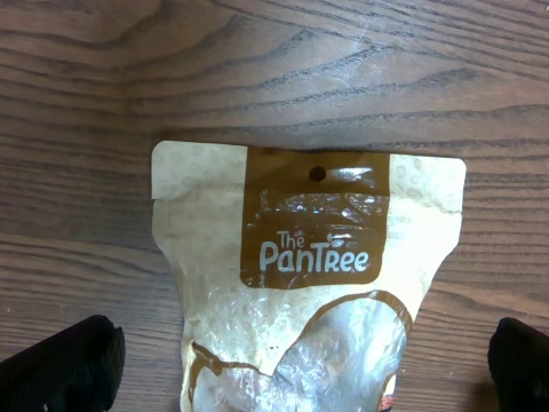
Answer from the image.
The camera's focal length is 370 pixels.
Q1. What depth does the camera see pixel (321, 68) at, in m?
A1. 0.175 meters

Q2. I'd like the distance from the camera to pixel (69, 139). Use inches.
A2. 7.1 inches

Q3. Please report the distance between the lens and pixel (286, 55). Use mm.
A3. 173 millimeters

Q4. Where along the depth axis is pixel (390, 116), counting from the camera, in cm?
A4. 18.4 centimeters

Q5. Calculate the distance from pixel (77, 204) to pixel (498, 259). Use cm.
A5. 23.8 centimeters

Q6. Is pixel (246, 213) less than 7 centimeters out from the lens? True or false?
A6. False

